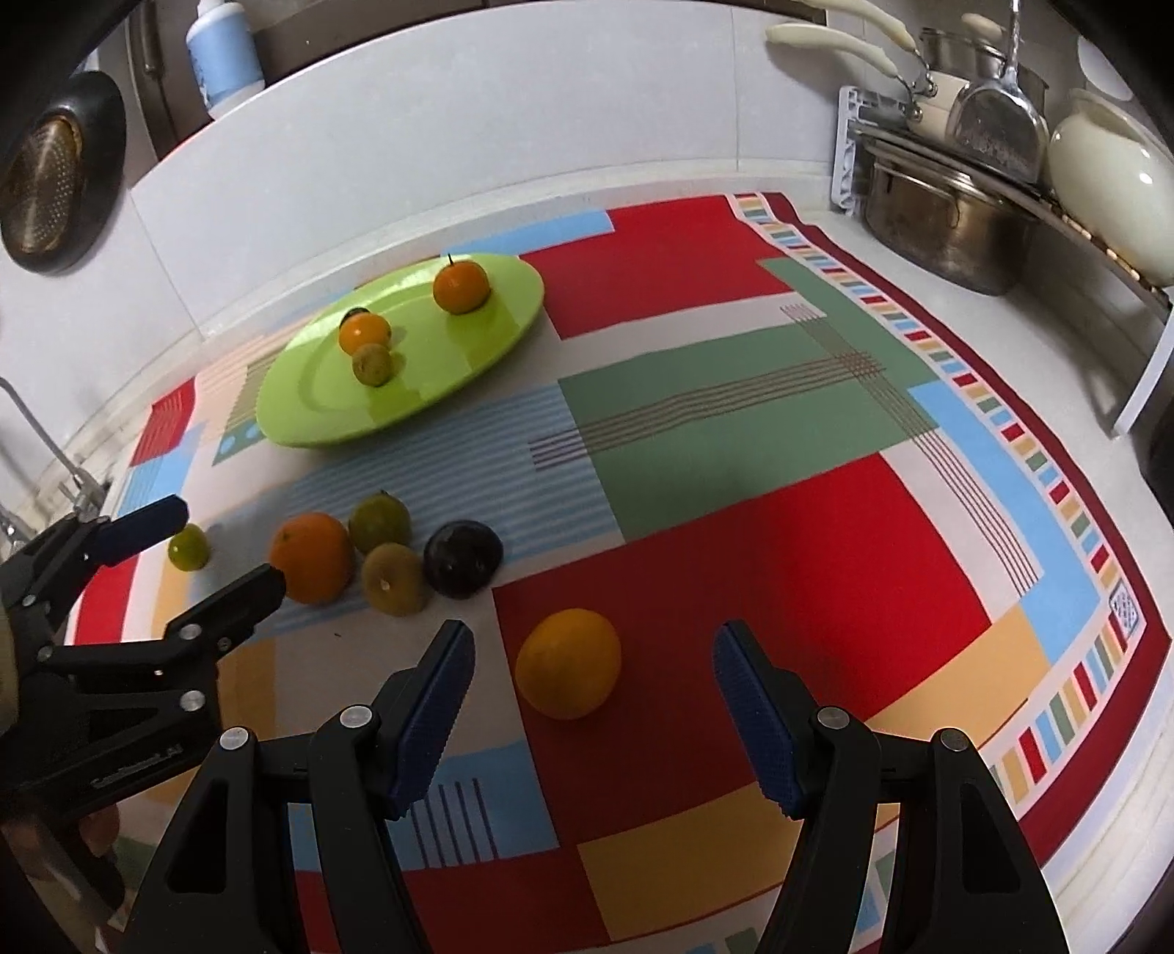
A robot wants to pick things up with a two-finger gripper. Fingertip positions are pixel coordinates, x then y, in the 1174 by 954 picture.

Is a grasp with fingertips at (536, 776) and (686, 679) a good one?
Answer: No

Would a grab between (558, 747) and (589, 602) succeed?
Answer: Yes

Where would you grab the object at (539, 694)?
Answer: [[500, 715], [646, 627]]

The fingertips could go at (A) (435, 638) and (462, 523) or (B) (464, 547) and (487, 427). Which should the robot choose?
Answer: A

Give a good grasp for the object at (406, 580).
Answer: [[396, 681], [481, 494]]

